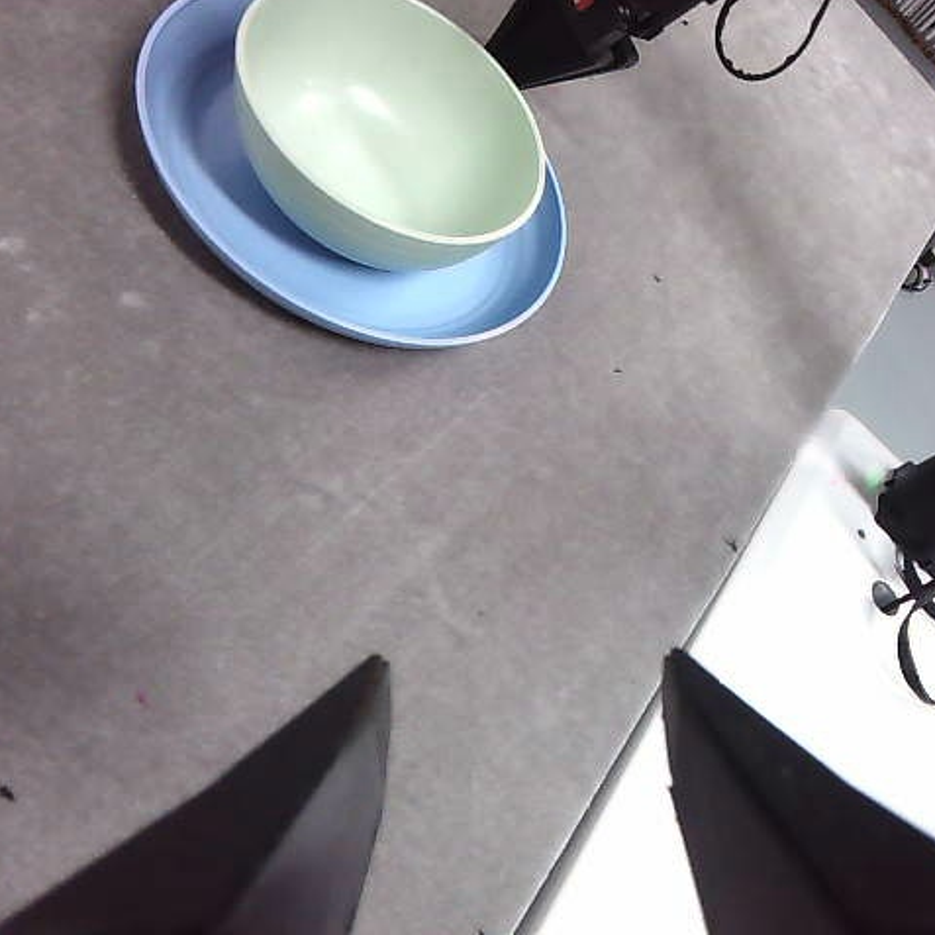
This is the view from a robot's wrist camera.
> Would lining up on the blue plate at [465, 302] mean heading right? True or false?
false
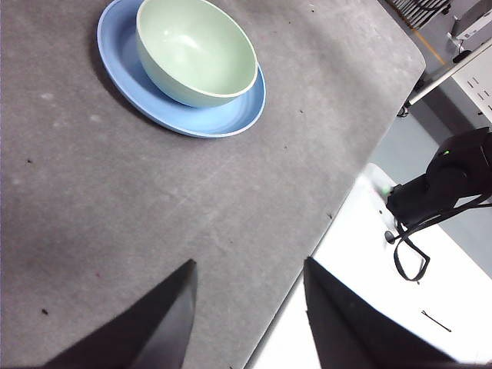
> Would lining up on the pale mint-green round bowl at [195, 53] mean heading right? True or false?
false
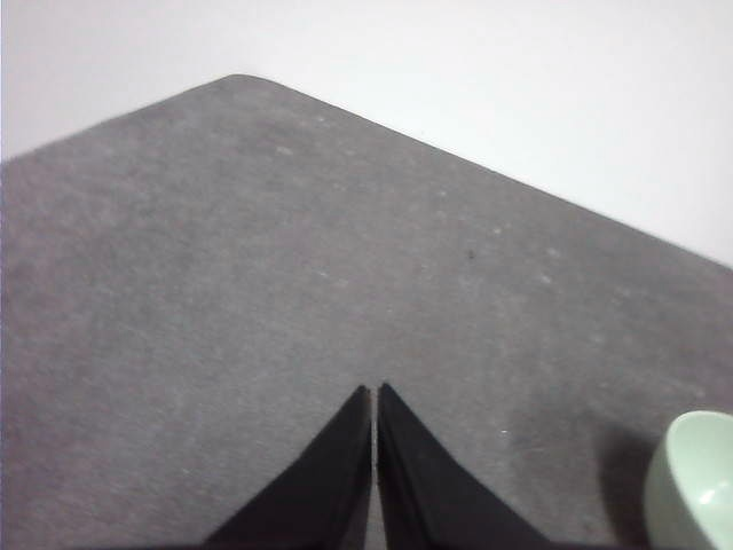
> Would lining up on the pale mint-green round bowl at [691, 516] mean heading right? True or false?
true
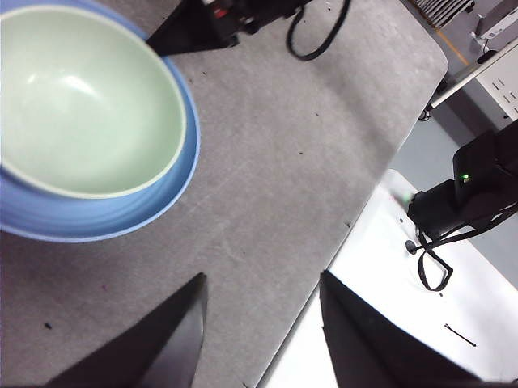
> Would lining up on the blue plate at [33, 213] mean heading right? True or false?
false
